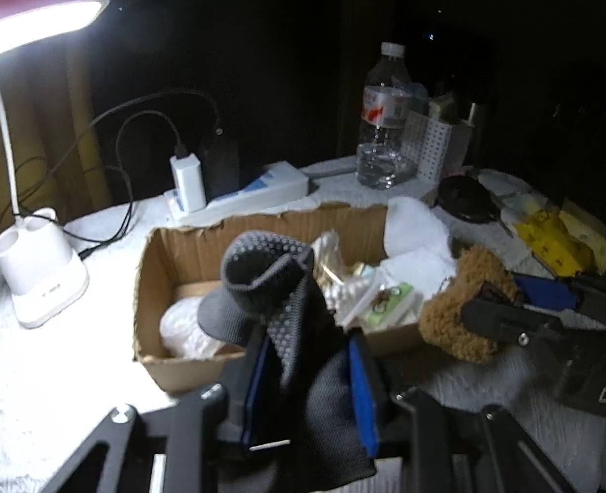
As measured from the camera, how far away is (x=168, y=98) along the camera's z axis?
1.511 feet

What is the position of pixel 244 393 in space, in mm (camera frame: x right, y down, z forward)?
(-16, 41, 76)

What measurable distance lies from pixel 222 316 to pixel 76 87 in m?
0.457

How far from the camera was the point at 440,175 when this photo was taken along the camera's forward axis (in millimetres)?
471

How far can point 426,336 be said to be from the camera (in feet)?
0.477

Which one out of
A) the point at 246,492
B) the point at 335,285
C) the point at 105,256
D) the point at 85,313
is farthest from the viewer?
the point at 105,256

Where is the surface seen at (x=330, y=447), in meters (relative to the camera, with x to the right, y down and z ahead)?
(0.009, 0.068, 0.086)

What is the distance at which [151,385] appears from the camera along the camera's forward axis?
197mm

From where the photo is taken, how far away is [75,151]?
37.5cm

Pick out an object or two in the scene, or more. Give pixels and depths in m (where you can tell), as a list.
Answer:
- cardboard box (151, 288): 0.215 m
- lit white desk lamp (39, 268)
- plush (444, 324): 0.140 m

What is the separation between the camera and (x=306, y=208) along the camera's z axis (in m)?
0.395

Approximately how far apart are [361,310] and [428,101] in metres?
0.383

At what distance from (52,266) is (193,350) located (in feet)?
0.744

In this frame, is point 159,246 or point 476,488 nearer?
point 476,488

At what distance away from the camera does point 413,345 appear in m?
0.226

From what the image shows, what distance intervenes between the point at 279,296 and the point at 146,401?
16.8cm

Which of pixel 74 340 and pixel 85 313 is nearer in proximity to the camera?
pixel 74 340

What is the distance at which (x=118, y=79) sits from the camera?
37.4cm
